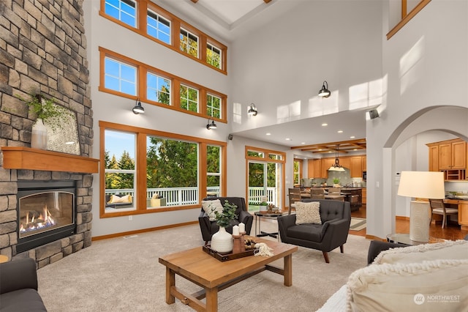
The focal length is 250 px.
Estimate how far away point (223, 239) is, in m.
2.541
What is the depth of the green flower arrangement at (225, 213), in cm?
265.2
